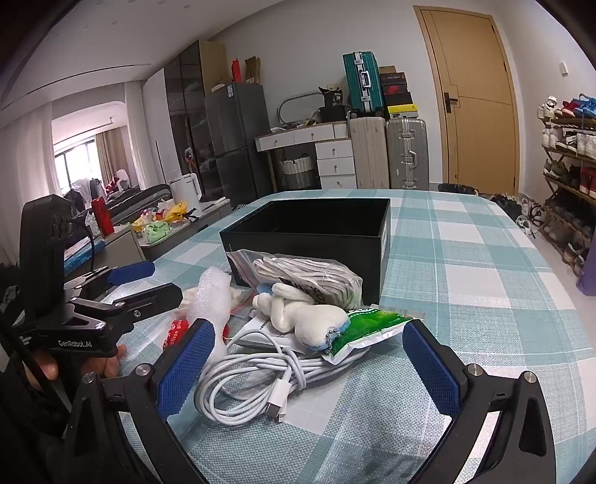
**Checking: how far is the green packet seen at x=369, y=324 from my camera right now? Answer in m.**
It's about 0.157 m away.

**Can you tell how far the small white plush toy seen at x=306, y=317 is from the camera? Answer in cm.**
15.4 cm, roughly.

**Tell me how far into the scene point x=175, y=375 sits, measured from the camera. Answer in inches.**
2.6 in.

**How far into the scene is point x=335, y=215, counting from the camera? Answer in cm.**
The camera is 30.6 cm from point x=335, y=215.

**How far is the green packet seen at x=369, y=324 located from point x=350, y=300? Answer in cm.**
About 2.7 cm apart.

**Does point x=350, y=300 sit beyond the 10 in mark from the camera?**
no

